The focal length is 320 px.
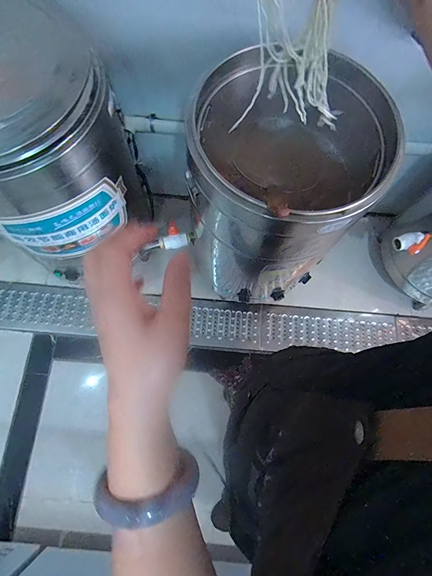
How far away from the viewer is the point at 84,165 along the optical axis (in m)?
0.85

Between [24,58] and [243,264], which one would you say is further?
[243,264]

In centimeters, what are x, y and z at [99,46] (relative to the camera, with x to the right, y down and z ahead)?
(-33.3, -69.0, 92.8)

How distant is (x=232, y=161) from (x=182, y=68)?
300mm

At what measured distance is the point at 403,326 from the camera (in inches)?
56.18

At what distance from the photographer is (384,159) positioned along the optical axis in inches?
30.42

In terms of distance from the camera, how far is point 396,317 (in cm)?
144.8

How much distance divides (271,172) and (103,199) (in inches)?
19.01

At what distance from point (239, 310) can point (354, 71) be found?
0.93 meters

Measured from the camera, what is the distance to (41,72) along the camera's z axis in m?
0.66

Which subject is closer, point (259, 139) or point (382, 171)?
point (382, 171)

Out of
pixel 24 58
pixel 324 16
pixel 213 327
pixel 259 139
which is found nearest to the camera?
pixel 324 16

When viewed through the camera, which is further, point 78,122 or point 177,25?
point 177,25

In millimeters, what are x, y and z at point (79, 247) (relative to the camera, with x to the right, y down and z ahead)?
(-430, -127, 1019)

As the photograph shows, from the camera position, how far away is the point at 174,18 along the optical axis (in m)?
0.81

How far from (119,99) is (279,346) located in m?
1.10

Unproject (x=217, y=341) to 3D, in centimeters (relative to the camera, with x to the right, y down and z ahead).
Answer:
(0.6, 22.7, 138.5)

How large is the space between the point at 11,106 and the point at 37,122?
0.05 metres

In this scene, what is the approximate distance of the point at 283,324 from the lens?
4.655ft

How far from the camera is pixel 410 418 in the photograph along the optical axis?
0.627ft

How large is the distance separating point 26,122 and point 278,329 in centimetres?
112.4

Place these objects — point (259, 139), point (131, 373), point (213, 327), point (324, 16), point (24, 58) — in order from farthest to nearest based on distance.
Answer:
point (213, 327) > point (259, 139) > point (24, 58) > point (324, 16) > point (131, 373)

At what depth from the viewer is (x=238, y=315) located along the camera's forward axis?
4.683ft
